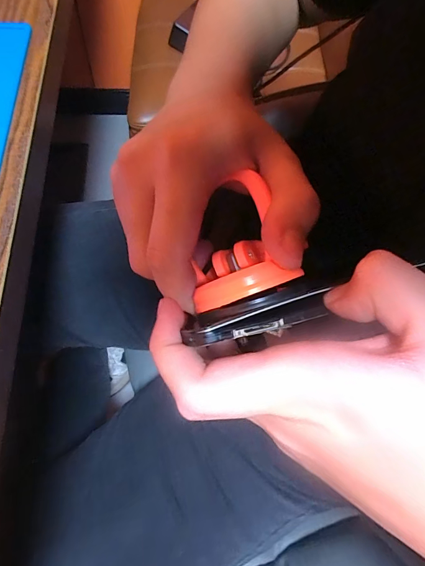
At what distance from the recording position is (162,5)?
2.510 ft

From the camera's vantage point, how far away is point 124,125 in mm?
1193

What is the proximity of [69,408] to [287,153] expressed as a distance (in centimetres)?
64.8

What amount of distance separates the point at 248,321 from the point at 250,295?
1.1 centimetres

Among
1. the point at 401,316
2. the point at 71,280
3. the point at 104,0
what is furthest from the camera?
the point at 104,0

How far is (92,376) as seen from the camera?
69.7 cm

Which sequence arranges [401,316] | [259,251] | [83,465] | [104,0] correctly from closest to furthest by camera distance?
[401,316]
[259,251]
[83,465]
[104,0]

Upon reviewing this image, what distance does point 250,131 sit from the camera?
6.28 inches

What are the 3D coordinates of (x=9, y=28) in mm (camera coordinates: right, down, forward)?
(-186, -234, 277)

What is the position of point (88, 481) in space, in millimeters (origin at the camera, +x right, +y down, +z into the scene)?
(-144, 222, 422)

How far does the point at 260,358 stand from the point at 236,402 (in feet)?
0.060

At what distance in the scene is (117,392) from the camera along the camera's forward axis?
2.638 ft

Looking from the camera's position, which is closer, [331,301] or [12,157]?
[331,301]

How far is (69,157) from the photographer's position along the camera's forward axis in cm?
114.6

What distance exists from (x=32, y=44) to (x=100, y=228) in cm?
19.5

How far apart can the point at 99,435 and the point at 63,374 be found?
0.264 metres

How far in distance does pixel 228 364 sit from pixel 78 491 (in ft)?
1.248

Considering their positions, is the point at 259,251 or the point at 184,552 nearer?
the point at 259,251

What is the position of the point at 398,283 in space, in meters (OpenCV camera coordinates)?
(0.067, -0.001, 0.135)

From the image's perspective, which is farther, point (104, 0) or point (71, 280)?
point (104, 0)

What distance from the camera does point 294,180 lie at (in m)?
0.152

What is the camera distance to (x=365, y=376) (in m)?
0.129

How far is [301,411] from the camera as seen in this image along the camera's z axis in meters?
0.134
